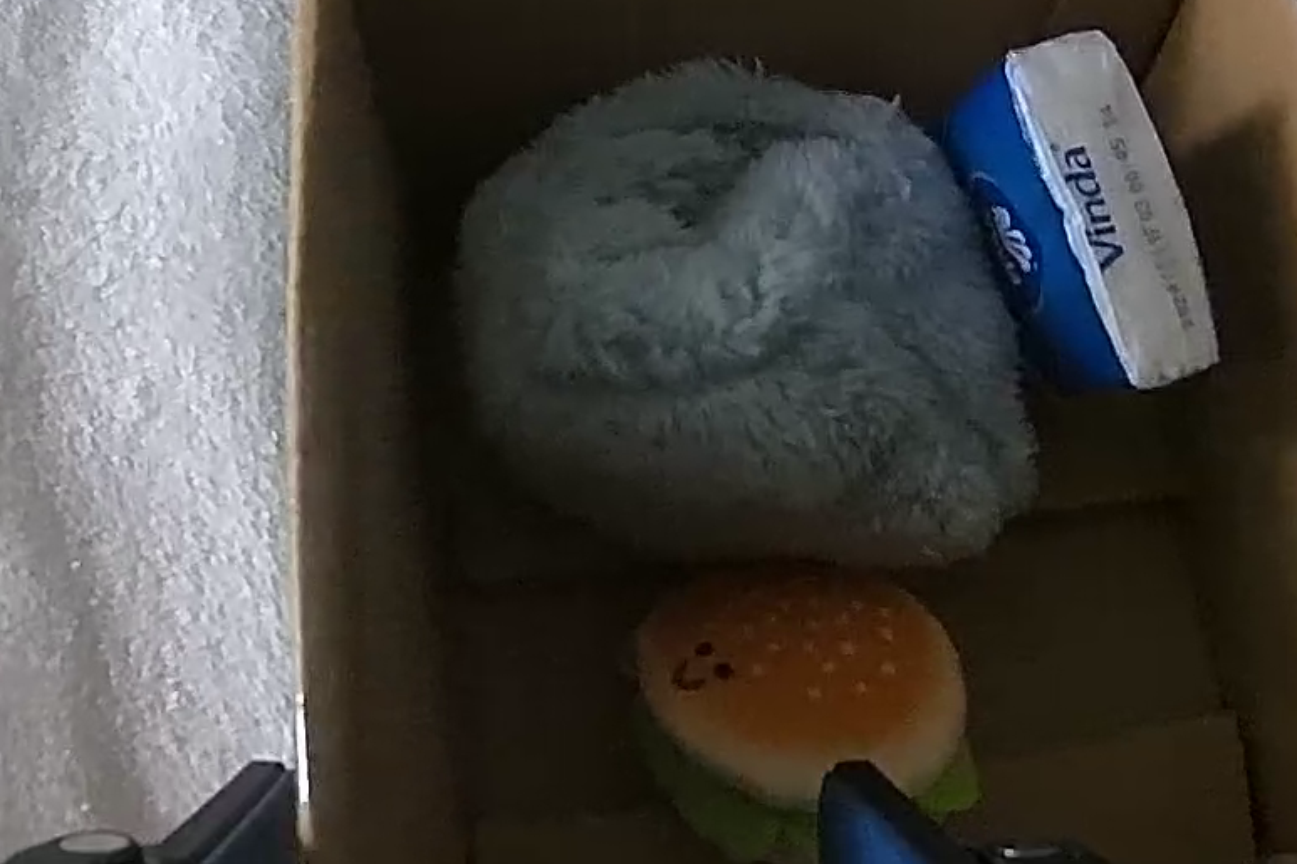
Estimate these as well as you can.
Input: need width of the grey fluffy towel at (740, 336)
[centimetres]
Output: Roughly 8.2 centimetres.
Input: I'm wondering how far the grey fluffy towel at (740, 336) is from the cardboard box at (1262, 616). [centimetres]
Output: Best guess: 11.2 centimetres.
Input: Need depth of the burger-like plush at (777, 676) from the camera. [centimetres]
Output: It's about 17.9 centimetres away.
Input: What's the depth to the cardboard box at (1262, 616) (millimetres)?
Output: The cardboard box at (1262, 616) sits about 192 millimetres away.
